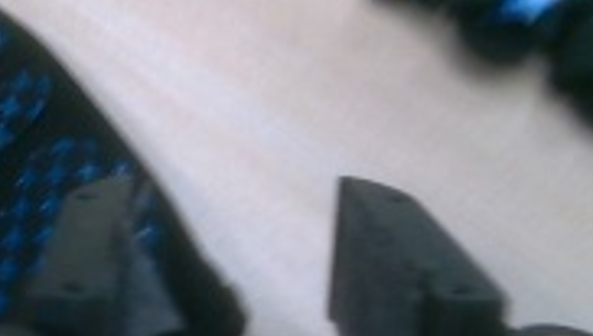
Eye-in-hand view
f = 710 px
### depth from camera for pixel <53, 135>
138 mm

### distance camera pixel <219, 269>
138 mm

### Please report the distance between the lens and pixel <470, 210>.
148 mm

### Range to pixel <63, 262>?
74 mm

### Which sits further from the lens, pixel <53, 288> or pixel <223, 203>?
pixel <223, 203>

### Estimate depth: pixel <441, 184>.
151 mm

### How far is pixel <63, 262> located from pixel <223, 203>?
72 mm

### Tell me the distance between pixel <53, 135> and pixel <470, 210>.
85 mm

